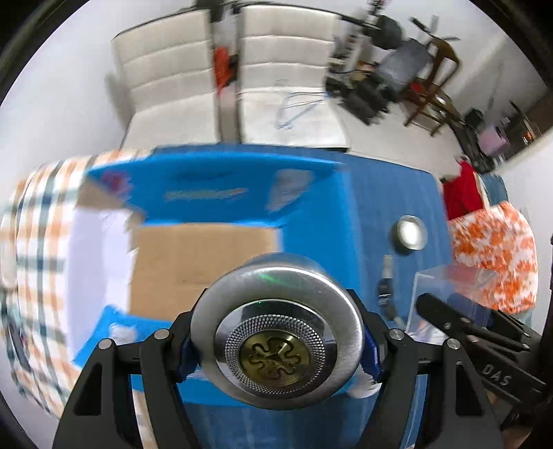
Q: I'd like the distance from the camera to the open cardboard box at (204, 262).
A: 296 millimetres
